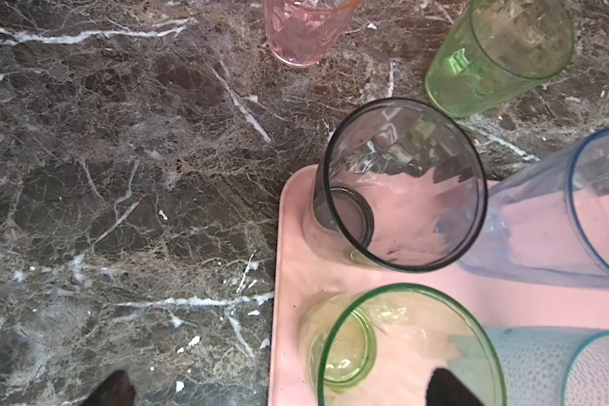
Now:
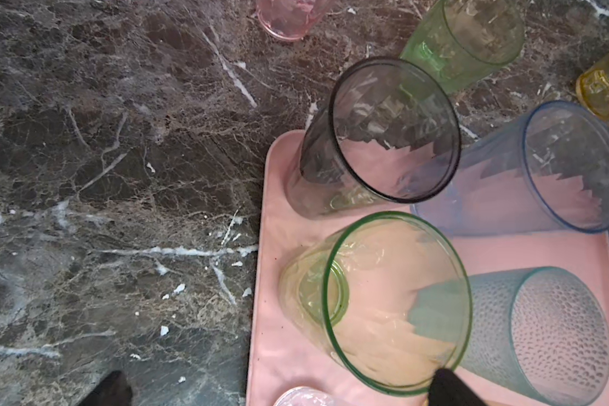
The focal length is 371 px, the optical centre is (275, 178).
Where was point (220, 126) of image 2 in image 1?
[233, 166]
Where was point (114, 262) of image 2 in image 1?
[128, 315]
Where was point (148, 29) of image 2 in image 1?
[158, 72]
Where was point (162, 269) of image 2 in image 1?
[176, 321]
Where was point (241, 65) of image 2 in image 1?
[253, 99]
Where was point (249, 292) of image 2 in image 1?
[267, 343]
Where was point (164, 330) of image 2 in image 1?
[179, 385]
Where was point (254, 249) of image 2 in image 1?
[271, 296]
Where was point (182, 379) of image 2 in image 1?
out of view
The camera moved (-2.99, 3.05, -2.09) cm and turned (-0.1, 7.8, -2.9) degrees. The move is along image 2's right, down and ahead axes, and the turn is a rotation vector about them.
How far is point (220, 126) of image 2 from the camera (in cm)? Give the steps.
In image 1: (233, 166)
Lens distortion: small
With the camera's turn undone = (233, 166) rotated by (0.1, -7.8, 2.9) degrees = (181, 162)
Disparity in x = 181 − 220 = -39 px
Pixels from centre = 181 − 275 = -94 px
Depth = (focal length × move right − pixels from centre × move ahead) ÷ disparity = (371 × (-2.99) − (-94) × (-2.09)) ÷ (-39) = (-1109.29 − 196.46) ÷ (-39) = -1305.75 ÷ (-39) = 33.5 cm
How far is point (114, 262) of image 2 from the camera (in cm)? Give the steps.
In image 1: (128, 315)
Lens distortion: small, but non-square pixels can throw off triangulation
Depth ≈ 28.9 cm
